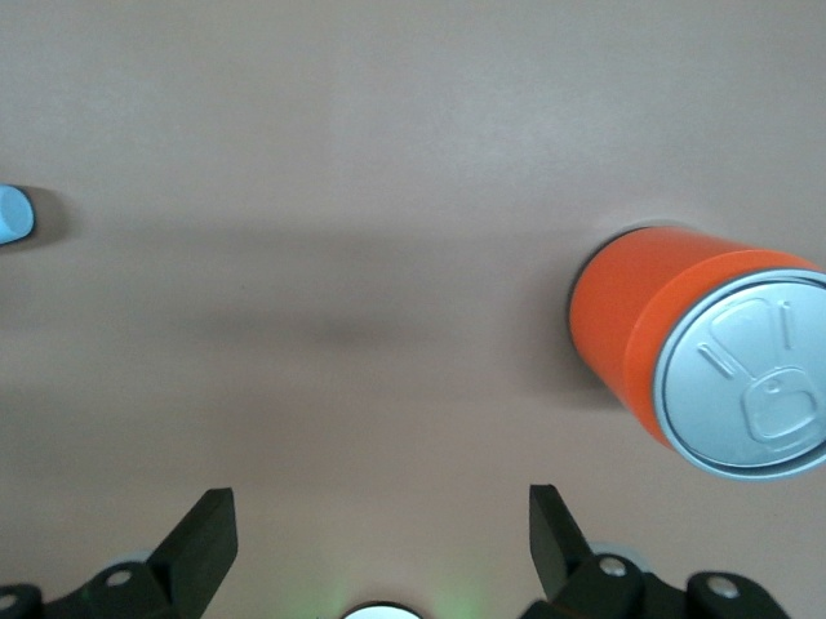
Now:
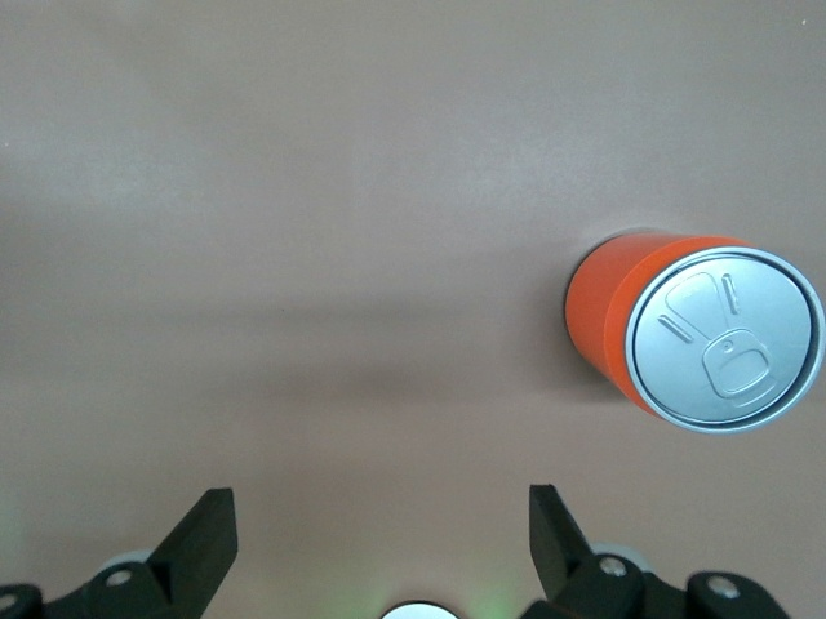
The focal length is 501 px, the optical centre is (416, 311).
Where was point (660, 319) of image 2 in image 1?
[700, 349]
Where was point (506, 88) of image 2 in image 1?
[526, 38]
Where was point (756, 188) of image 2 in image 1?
[799, 185]
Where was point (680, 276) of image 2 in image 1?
[731, 300]
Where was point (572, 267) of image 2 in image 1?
[582, 260]
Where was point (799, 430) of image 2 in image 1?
hidden
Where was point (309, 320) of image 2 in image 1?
[273, 301]
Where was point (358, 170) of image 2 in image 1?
[339, 126]
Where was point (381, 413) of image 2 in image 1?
[352, 408]
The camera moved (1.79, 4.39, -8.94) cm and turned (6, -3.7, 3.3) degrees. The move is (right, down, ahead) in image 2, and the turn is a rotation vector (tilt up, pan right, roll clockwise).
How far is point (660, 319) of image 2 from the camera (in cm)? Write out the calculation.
Same point in image 1: (700, 349)
Lens distortion: small
With the camera's turn undone = (700, 349) rotated by (-6, 3.7, -3.3) degrees = (752, 387)
Shift in x = 752 - 660 = 92 px
Pixels from centre = 752 - 416 = 336 px
Depth = (focal length × move right - pixels from centre × move ahead) / shift = (501 × 1.79 - 336 × (-8.94)) / 92 = (896.79 - (-3003.84)) / 92 = 3900.63 / 92 = 42.4 cm
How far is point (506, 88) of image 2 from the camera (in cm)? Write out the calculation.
Same point in image 1: (526, 38)
Lens distortion: small
With the camera's turn undone = (526, 38) rotated by (-6, 3.7, -3.3) degrees = (540, 93)
Shift in x = 540 - 506 = 34 px
Pixels from centre = 540 - 416 = 124 px
Depth = (focal length × move right - pixels from centre × move ahead) / shift = (501 × 1.79 - 124 × (-8.94)) / 34 = (896.79 - (-1108.56)) / 34 = 2005.35 / 34 = 59.0 cm
